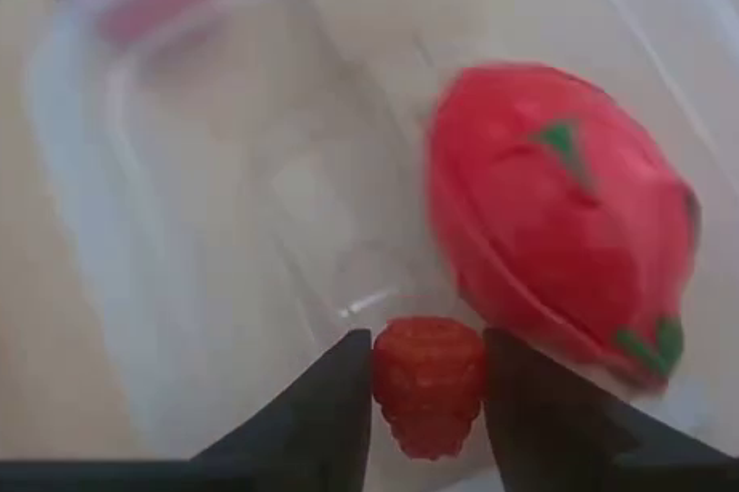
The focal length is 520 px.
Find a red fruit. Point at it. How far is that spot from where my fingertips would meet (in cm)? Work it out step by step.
Where the fingertips would meet: at (433, 345), depth: about 10.9 cm
Red fruit: at (427, 350), depth: about 9.5 cm
Forward = object depth - fingertip depth = 9.5 - 10.9 = -1.4 cm
Right of the fingertips: about -0.2 cm
Down from the fingertips: about -0.2 cm
Total distance = sqrt(forward^2 + right^2 + down^2) = sqrt((-1.4)^2 + (-0.2)^2 + (-0.2)^2) = 1.4 cm
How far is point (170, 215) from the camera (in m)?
0.151
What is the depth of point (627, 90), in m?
0.142
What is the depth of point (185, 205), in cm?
15.0
